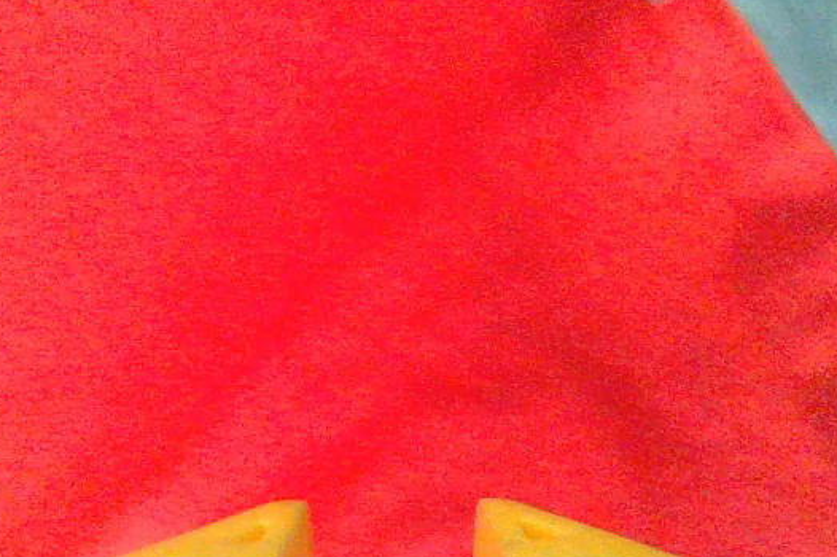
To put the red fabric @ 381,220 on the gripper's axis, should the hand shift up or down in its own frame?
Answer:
Up.
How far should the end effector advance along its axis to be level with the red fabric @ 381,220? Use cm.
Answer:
4.3 cm.
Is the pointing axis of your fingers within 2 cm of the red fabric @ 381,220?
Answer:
No.
